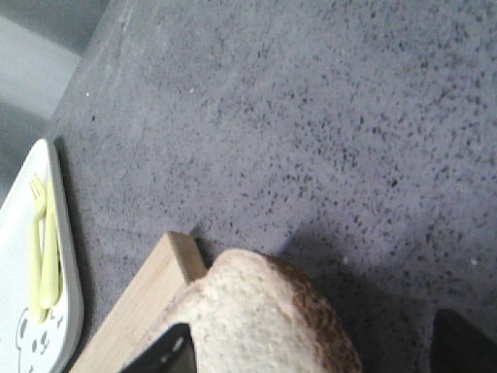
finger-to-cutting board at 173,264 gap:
143 millimetres
